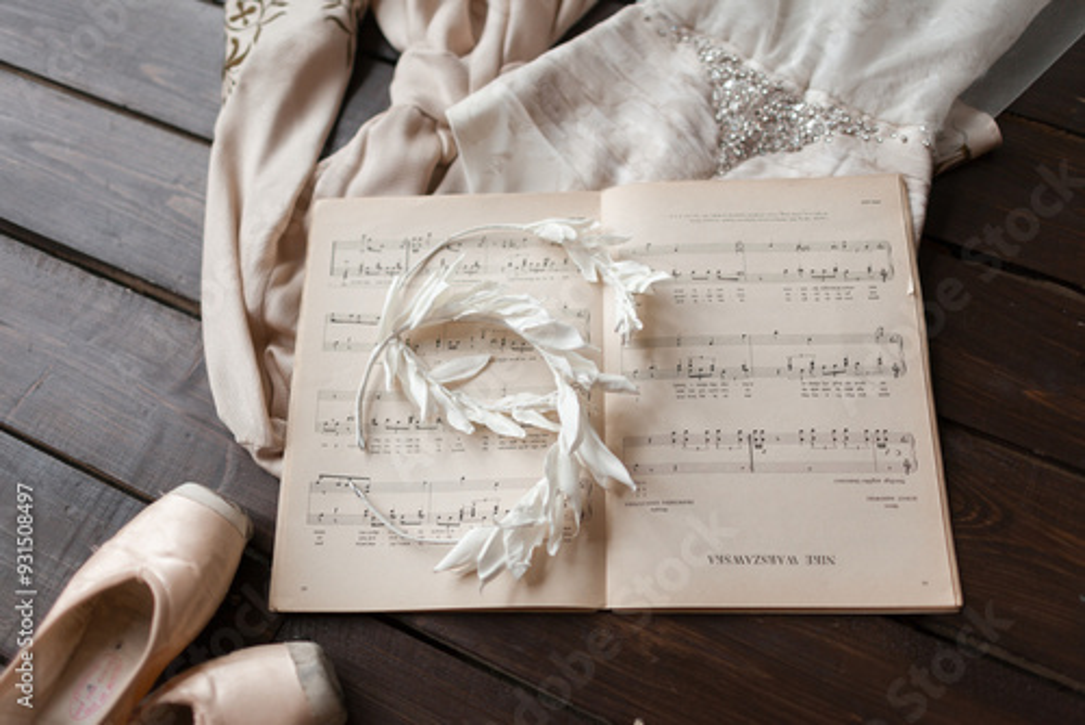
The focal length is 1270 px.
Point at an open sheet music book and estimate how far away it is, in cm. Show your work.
Location: (701, 430)
Edge pixels: (291, 424), (929, 391)
Size in pixels = sqrt((929 - 291)**2 + (424 - 391)**2) = 639 px
Physical size ~ 41.1 cm
Depth = focal length * physical size / size in pixels = 1270 * 41.1 / 639 = 81.7 cm
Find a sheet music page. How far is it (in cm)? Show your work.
Location: (777, 402)
Edge pixels: (760, 181), (790, 606)
Size in pixels = sqrt((790 - 760)**2 + (606 - 181)**2) = 426 px
Physical size ~ 27.3 cm
Depth = focal length * physical size / size in pixels = 1270 * 27.3 / 426 = 81.4 cm
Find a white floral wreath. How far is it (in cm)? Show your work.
Location: (517, 406)
Edge pixels: (500, 571), (526, 224)
Size in pixels = sqrt((526 - 500)**2 + (571 - 224)**2) = 348 px
Physical size ~ 22.2 cm
Depth = focal length * physical size / size in pixels = 1270 * 22.2 / 348 = 81.0 cm
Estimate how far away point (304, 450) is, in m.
0.833
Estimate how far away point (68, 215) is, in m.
0.930
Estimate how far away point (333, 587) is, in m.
0.804
